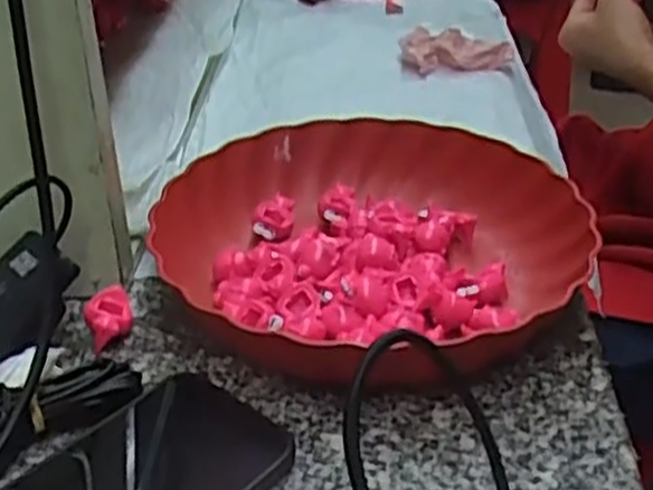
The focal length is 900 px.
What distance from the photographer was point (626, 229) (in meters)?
0.782

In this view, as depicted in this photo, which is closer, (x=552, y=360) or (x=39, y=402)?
(x=39, y=402)

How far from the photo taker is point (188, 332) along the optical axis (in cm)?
50.1

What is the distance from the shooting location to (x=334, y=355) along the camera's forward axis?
419 millimetres

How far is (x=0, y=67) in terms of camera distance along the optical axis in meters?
0.443

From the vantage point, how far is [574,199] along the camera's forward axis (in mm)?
536

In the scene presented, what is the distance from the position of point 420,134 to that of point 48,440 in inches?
12.81

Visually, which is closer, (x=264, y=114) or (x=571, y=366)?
(x=571, y=366)

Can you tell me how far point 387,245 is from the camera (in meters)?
0.517

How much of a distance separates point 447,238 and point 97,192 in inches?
8.23

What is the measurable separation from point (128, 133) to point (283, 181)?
0.128 metres

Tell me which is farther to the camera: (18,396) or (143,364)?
(143,364)

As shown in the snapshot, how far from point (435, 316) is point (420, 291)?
17 millimetres

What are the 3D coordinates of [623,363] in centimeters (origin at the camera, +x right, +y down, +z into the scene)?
(24.8, 9.8, 74.1)

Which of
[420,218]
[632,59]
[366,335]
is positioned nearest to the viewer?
[366,335]

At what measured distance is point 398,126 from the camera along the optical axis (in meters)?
0.628

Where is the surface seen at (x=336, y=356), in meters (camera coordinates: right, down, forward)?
(0.004, 0.052, 0.419)

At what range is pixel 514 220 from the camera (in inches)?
22.25

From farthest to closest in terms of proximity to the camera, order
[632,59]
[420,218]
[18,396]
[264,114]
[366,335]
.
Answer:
[632,59], [264,114], [420,218], [366,335], [18,396]

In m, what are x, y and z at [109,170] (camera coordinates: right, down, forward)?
(-0.120, -0.041, 0.498)

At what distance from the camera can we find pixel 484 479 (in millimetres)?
404

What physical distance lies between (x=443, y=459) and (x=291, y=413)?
0.079m

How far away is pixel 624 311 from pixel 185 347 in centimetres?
42.3
